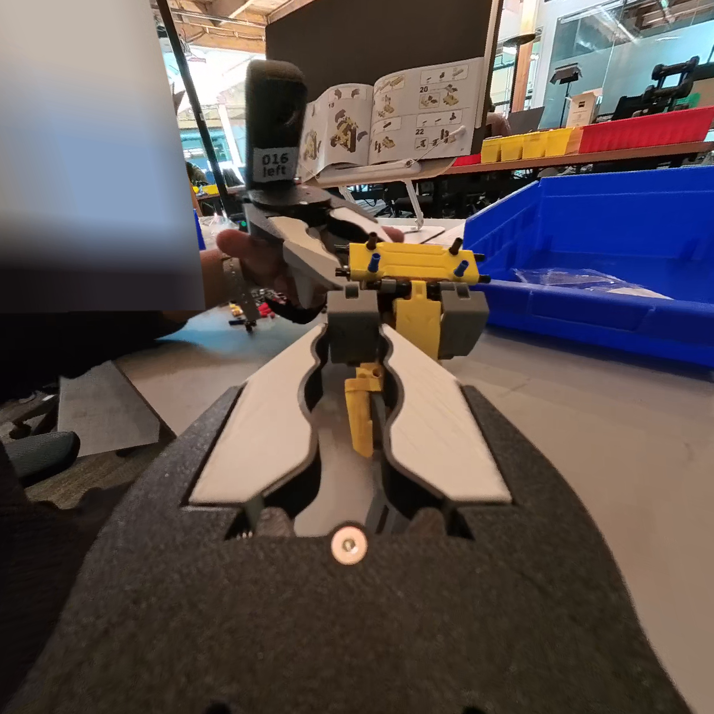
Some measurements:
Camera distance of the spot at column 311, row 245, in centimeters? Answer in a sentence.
The range from the camera to the spot at column 311, row 245 is 21.0 centimeters.

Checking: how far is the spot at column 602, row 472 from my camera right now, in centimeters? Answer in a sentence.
Measured from the camera, the spot at column 602, row 472 is 16.8 centimeters away.

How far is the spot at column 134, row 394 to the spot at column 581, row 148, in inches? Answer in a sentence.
A string stretched from the spot at column 134, row 394 to the spot at column 581, row 148 would measure 83.1 inches.

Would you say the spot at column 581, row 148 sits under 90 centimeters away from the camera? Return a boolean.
False

